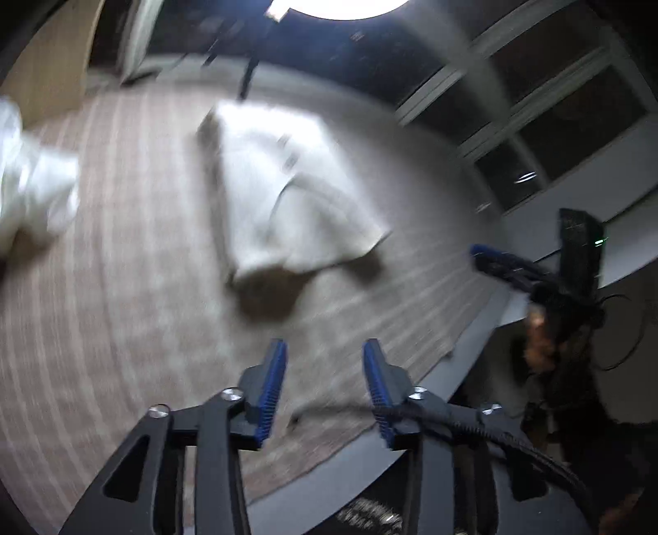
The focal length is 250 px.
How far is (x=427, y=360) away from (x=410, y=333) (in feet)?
0.173

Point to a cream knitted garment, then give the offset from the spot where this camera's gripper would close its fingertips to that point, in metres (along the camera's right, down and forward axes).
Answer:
(287,193), offset (-0.046, -0.134, 0.151)

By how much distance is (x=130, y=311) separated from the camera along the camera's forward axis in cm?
16.7

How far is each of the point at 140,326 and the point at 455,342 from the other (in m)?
0.443

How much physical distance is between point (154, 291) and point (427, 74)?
0.958m

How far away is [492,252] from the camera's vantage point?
0.252 m

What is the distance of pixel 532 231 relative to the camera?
1.022 meters

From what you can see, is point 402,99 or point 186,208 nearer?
point 186,208

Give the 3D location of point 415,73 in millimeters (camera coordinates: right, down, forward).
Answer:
(289, -673, 590)

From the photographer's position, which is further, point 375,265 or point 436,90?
point 436,90

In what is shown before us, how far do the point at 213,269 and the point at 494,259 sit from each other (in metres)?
0.307

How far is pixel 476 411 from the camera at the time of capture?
65mm

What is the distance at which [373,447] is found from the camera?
239 millimetres

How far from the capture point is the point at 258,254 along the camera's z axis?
0.815 feet

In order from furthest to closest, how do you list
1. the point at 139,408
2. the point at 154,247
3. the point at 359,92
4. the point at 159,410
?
the point at 359,92 → the point at 154,247 → the point at 139,408 → the point at 159,410

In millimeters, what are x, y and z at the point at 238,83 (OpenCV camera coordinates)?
(-171, -373, 355)

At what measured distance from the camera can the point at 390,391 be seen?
0.080m

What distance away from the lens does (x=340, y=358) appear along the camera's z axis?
258mm
